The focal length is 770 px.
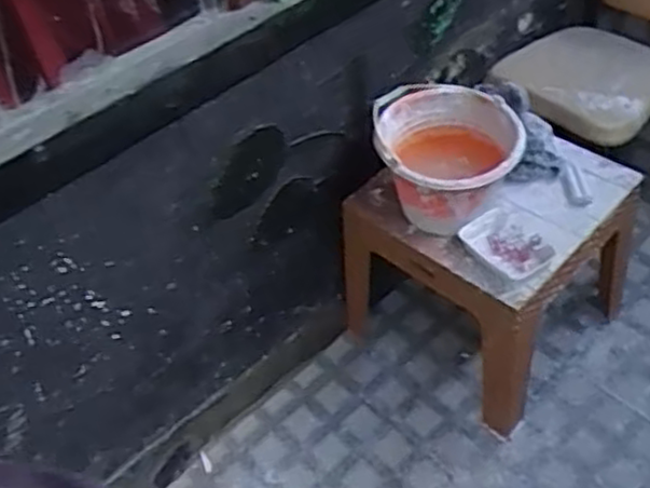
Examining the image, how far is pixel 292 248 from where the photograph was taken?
1.608m

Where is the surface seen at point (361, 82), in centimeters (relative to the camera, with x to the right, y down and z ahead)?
(7.2, -31.8, 151.1)

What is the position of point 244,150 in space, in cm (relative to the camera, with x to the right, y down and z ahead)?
(-14.1, -16.3, 134.1)

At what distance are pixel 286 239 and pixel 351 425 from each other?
476 millimetres

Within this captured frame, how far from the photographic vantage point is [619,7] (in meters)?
1.768

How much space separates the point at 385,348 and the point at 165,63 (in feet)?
3.383

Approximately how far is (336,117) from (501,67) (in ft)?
1.697

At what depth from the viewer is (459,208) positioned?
4.625 ft

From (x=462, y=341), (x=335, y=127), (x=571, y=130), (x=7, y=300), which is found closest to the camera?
(x=7, y=300)

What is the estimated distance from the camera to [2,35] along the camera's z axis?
3.312 ft

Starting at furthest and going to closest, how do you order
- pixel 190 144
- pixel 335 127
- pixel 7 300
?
pixel 335 127
pixel 190 144
pixel 7 300

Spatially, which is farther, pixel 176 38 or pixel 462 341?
pixel 462 341

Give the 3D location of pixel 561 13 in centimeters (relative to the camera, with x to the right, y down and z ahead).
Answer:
(58.8, -57.3, 189.2)

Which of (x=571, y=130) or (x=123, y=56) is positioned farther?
(x=571, y=130)

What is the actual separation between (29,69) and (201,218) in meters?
0.396

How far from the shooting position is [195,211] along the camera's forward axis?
4.344 ft

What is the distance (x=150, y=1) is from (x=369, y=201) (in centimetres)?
65.2

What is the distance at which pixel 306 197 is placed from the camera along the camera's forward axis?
1543 millimetres

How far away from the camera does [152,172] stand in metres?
1.208

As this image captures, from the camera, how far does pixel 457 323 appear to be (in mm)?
1873

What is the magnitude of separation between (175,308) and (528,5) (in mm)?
1066

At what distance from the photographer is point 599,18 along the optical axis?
1860 mm
